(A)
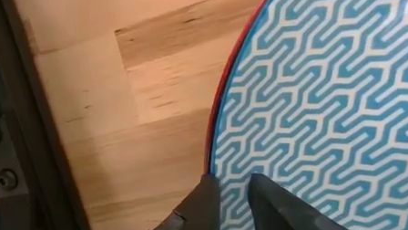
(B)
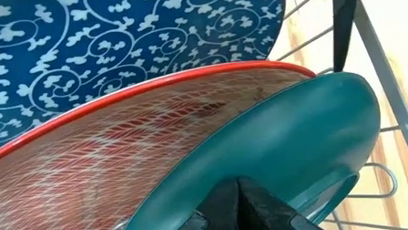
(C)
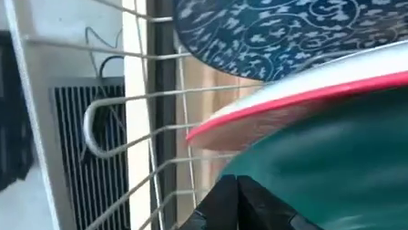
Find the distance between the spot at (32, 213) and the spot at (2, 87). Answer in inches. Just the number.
20.6
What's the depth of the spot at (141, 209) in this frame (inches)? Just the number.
9.8
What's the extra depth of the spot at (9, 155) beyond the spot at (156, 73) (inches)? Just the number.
29.5
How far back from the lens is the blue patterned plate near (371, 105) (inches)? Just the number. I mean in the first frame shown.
4.3
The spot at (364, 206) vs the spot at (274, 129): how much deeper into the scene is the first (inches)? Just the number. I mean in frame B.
8.8
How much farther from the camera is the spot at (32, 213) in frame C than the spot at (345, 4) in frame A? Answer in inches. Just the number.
41.4
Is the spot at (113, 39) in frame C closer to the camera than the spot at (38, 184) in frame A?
no
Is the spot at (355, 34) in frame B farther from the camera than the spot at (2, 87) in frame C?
no
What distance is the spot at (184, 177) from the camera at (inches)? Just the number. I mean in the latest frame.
9.9
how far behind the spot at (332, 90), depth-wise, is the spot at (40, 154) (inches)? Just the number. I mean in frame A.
0.9
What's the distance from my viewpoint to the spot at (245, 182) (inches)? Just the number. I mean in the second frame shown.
3.7
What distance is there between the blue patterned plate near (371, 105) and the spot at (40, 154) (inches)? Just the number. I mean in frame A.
5.6
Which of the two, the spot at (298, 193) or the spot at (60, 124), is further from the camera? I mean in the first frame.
spot at (60, 124)
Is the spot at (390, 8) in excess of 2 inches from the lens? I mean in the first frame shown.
yes
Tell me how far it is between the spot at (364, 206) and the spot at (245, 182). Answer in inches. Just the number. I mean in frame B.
11.8
